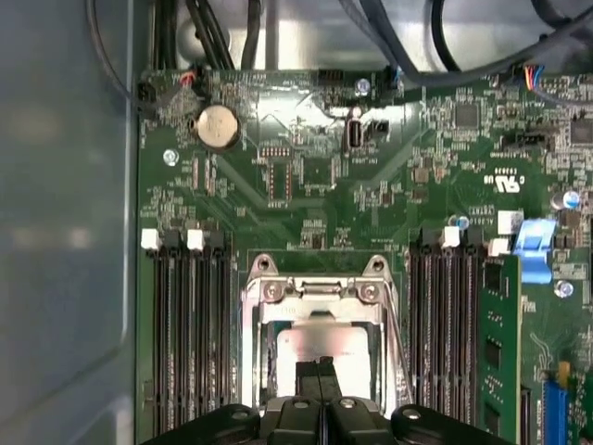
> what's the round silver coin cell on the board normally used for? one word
Power
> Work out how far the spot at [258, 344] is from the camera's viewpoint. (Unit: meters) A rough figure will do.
0.18 metres
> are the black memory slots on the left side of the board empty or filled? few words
Empty, no modules in them
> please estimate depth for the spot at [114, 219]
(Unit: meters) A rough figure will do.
0.16 metres
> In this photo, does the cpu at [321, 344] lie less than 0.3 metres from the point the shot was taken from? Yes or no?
Yes
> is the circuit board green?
Yes, the circuit board is green.
